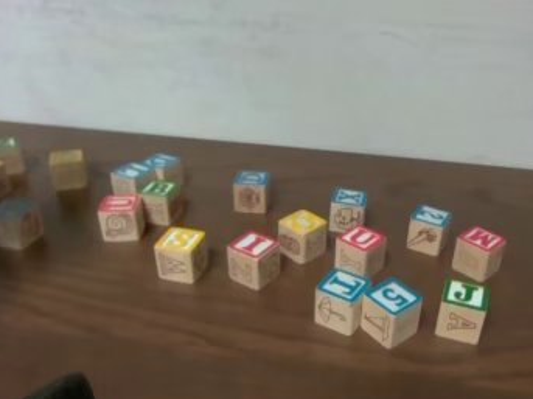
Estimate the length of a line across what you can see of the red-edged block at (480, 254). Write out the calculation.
Real size ≈ 4.1 cm
Edges: (455, 243), (501, 263)
Apparent size = √((501 − 455)² + (263 − 243)²) = 50 px
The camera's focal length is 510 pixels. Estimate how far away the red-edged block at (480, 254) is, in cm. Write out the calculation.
Depth = focal length × real size ÷ apparent size = 510 × 4.1 ÷ 50 = 41.8 cm
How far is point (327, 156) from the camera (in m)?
0.612
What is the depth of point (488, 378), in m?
0.324
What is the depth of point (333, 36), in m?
0.560
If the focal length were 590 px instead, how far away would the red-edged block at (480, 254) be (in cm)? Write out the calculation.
Depth = focal length × real size ÷ apparent size = 590 × 4.1 ÷ 50 = 48.4 cm
